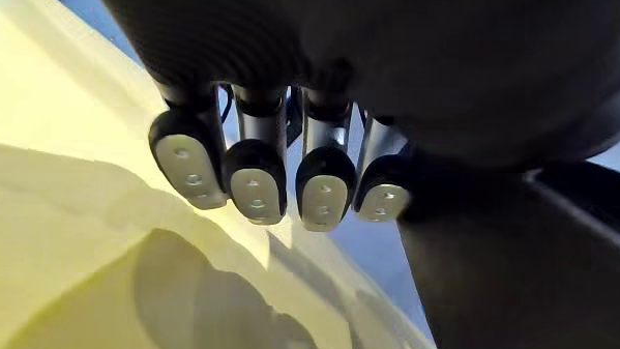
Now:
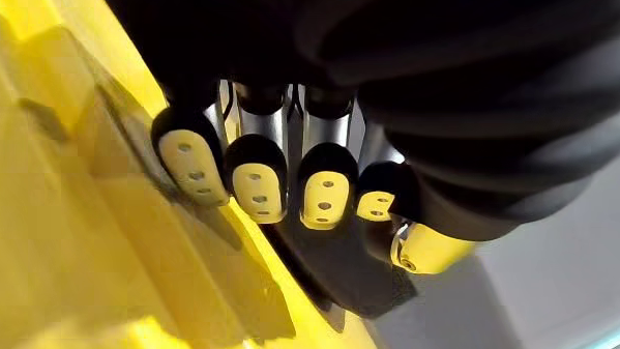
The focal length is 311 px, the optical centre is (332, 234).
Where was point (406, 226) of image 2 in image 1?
moved
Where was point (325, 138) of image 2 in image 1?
on the gripper
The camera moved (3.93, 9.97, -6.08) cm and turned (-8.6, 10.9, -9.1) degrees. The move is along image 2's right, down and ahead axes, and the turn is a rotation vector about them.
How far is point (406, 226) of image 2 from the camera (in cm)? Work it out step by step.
Same point in image 1: it moved, so can't triangulate
Depth by eye: about 9.7 cm
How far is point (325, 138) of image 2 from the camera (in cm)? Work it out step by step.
Same point in image 1: it moves with the camera, so can't triangulate
Depth by eye: about 11.1 cm
